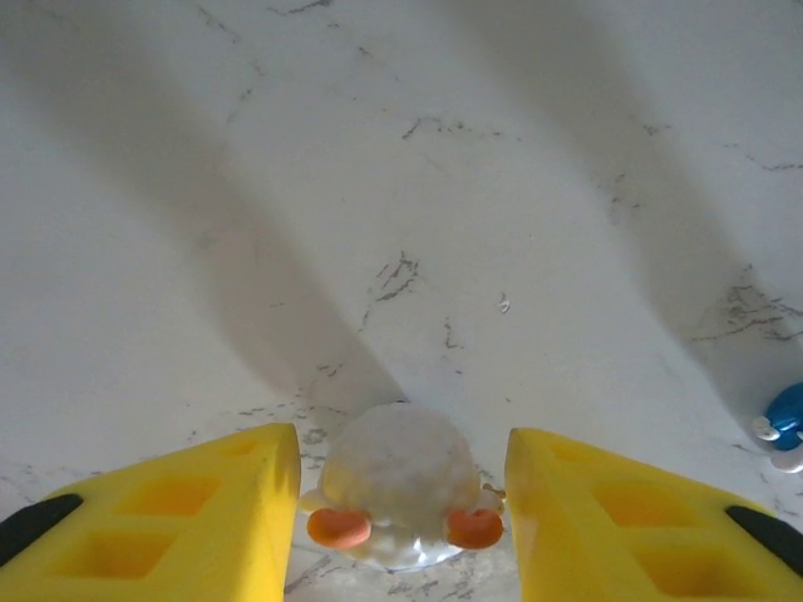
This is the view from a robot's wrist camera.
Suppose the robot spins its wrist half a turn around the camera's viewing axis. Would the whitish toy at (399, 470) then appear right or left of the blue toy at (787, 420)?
right
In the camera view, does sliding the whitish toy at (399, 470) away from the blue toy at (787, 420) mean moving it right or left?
left
